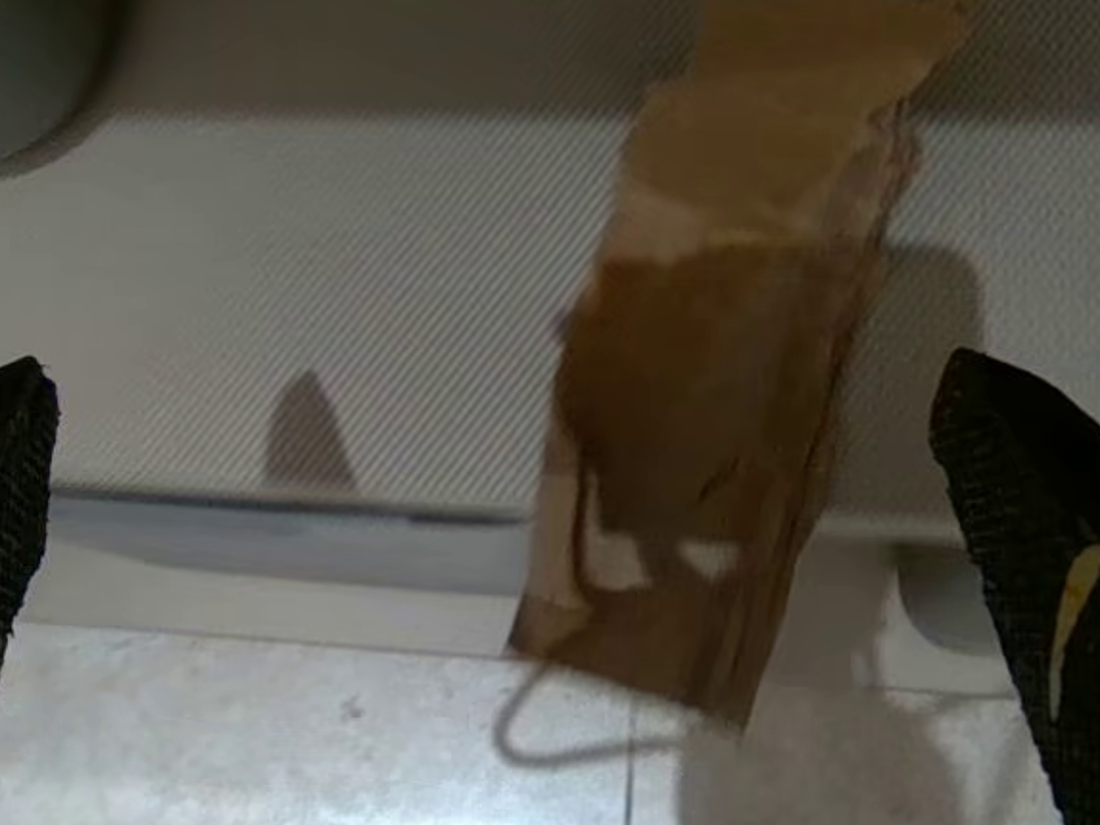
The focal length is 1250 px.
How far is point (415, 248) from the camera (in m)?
0.210
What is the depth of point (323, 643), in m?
0.651
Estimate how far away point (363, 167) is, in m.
0.214
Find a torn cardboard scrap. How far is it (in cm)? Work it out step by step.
Position in the image: (768, 154)
Endpoints: (594, 272), (846, 349)
Apparent span = √((846 − 594)² + (349 − 272)²) = 264 px
Real span ≈ 4.1 cm
Distance = focal length × real span ÷ apparent span = 1250 × 4.1 ÷ 264 = 19.4 cm
